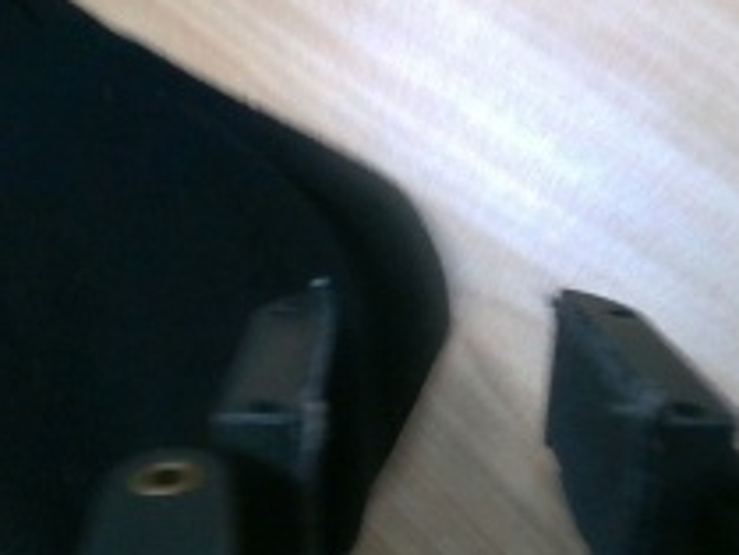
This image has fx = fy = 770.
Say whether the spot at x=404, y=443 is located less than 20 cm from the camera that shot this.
yep
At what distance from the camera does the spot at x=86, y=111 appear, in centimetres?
approx. 15.7 cm
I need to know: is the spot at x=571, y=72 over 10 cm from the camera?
yep
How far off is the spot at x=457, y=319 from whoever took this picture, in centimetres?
approx. 12.5 cm
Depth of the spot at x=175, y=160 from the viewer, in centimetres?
approx. 14.1 cm
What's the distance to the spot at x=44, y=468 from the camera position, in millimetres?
approx. 110 mm
